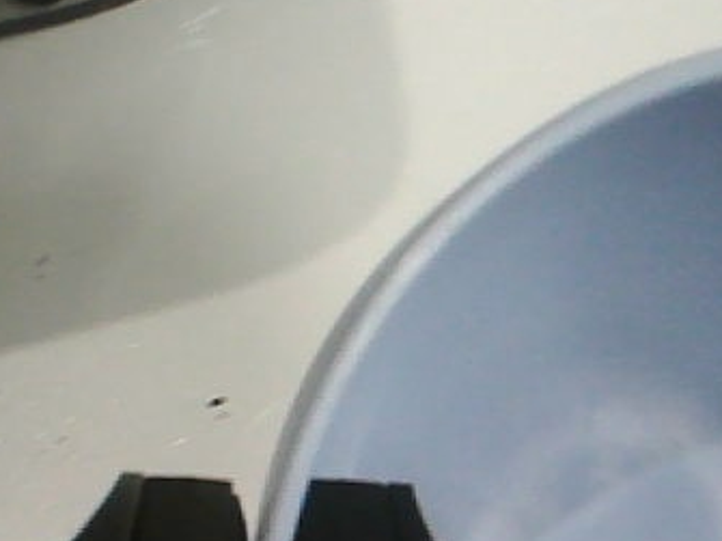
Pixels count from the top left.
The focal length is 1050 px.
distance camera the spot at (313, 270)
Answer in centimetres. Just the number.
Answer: 33.1
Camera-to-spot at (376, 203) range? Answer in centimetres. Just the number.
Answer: 33.9
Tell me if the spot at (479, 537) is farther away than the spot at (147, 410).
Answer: no
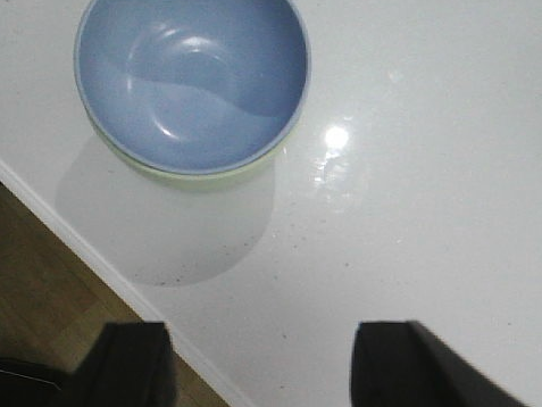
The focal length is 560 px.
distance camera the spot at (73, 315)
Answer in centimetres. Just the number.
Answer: 105.1
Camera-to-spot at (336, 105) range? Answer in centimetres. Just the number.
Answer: 40.5
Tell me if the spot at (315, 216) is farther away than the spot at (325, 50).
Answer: no
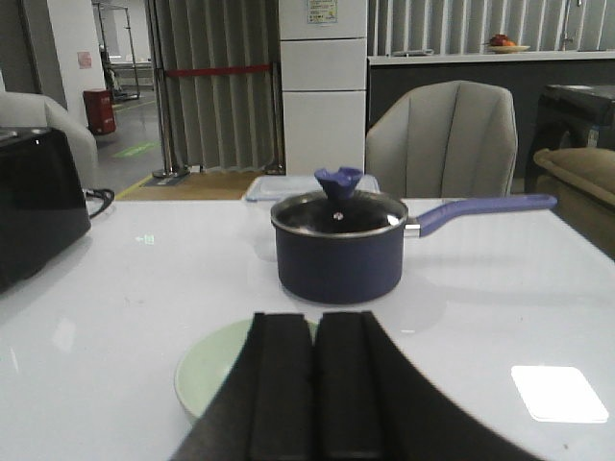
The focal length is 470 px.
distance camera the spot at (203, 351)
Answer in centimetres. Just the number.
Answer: 41.4
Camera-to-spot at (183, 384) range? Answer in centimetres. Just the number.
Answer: 37.0
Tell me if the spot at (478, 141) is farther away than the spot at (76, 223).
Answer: yes
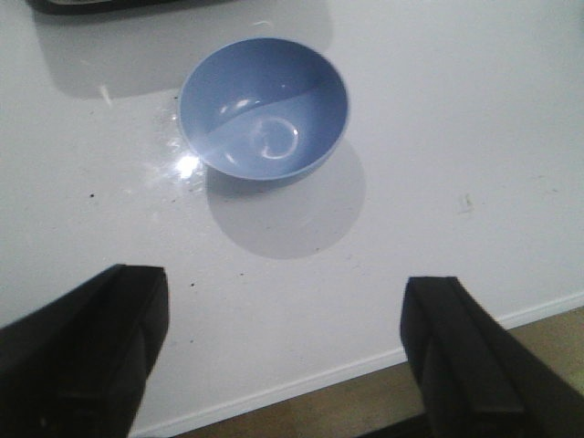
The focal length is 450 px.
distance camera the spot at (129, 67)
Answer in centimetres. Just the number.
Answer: 43.3
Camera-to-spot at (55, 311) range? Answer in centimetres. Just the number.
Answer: 8.4
